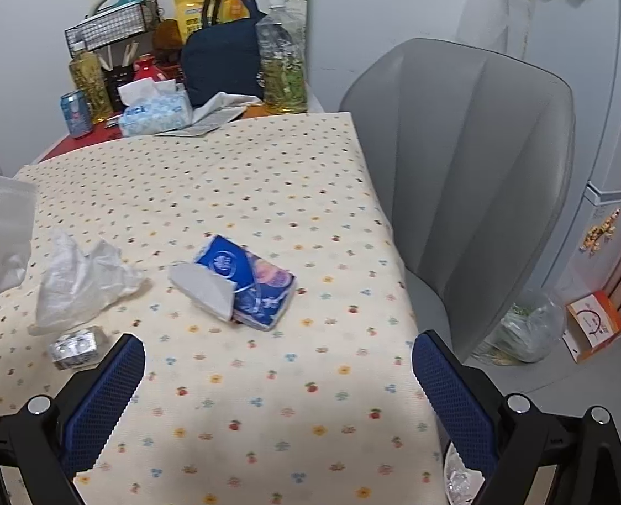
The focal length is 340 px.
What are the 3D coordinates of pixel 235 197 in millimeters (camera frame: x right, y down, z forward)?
(-89, -65, 393)

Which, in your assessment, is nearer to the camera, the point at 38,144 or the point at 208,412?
the point at 208,412

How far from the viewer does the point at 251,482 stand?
166 mm

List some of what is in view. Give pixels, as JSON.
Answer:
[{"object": "crumpled tissue", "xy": [83, 280]}]

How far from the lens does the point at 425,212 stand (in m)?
0.644

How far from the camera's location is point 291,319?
261mm

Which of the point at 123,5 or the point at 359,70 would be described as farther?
the point at 359,70

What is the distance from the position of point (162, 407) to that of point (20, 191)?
0.187m

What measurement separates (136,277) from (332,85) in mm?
924

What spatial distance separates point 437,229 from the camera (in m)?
0.631

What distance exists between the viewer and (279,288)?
258 mm

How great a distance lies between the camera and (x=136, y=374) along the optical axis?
0.098m

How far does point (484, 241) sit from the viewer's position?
0.512 meters

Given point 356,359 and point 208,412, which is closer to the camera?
point 208,412

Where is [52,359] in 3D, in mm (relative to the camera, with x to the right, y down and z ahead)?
(-217, 96, 218)

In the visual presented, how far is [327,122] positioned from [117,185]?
362 millimetres

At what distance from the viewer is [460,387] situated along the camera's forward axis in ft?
0.264

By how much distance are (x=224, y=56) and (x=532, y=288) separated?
1063 mm
